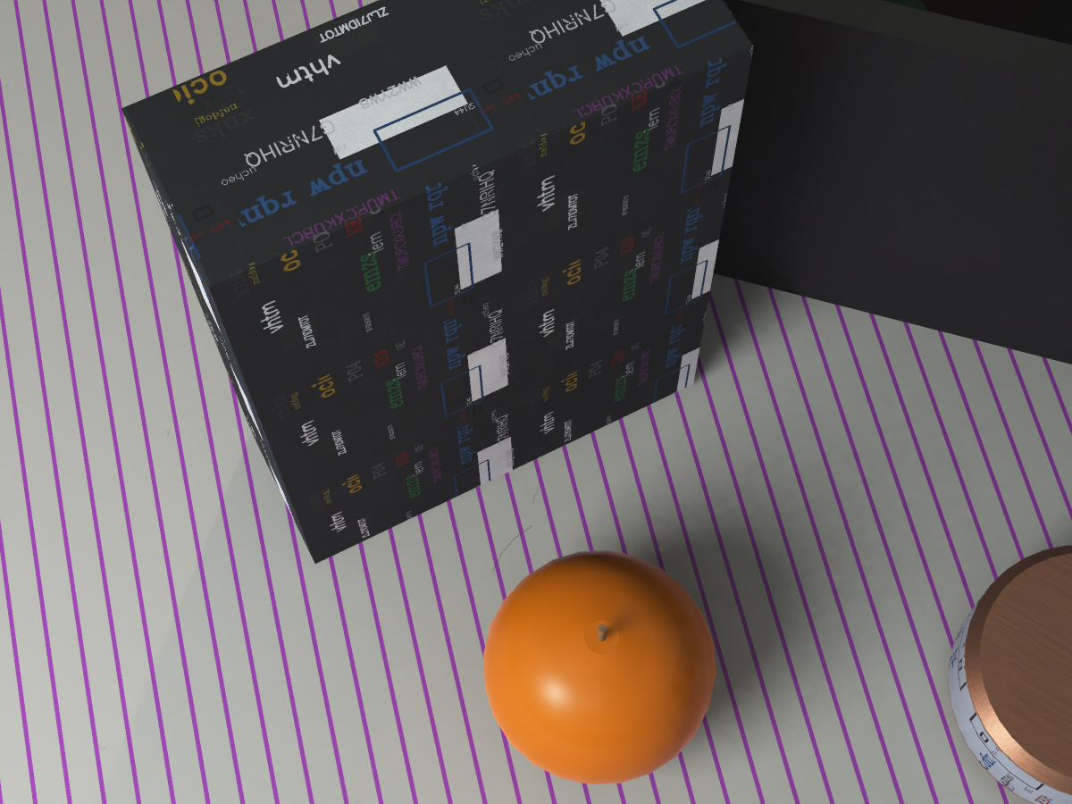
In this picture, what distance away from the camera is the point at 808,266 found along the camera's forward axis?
0.659 m

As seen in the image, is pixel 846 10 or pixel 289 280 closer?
pixel 289 280

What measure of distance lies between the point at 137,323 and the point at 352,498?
0.427 ft

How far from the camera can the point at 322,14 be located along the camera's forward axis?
731 mm

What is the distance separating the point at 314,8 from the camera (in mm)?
733

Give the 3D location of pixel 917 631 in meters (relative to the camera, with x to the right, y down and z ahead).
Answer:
(0.132, 0.079, 0.630)

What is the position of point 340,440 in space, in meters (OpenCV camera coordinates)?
(-0.060, 0.012, 0.558)

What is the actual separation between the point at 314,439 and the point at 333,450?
0.051 ft

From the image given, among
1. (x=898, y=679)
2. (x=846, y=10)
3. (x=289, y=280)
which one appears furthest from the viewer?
(x=898, y=679)

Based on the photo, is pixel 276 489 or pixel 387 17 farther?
pixel 276 489

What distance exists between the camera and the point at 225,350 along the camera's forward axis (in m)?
0.532

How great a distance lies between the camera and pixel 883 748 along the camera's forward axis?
2.015 ft

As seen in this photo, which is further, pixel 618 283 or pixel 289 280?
pixel 618 283

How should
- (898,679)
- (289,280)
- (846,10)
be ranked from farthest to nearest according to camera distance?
(898,679) > (846,10) > (289,280)

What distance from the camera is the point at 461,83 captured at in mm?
463

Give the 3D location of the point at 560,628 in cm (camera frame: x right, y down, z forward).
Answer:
(0.8, 7.0, 56.2)

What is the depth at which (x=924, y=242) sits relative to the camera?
0.621m

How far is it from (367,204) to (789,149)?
7.58 inches

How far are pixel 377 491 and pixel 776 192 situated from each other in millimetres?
169

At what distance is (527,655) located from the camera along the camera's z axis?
563 millimetres

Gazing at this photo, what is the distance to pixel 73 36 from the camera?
72.8cm

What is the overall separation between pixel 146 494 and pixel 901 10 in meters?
0.311

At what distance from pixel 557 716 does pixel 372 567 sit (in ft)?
0.364
